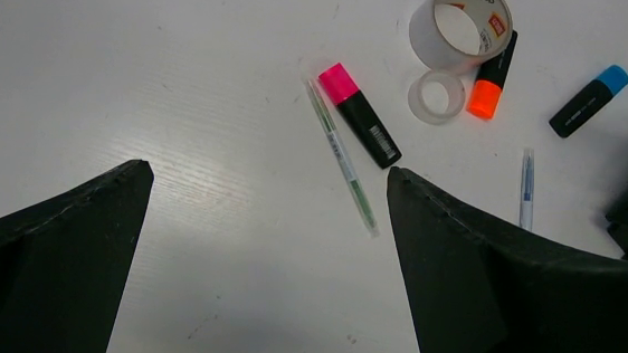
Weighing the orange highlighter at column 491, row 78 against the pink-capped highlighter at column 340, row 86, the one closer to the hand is the pink-capped highlighter.
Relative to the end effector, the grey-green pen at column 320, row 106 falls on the right.
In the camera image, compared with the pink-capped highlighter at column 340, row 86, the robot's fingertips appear lower.
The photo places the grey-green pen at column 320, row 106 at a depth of 40.0 centimetres.
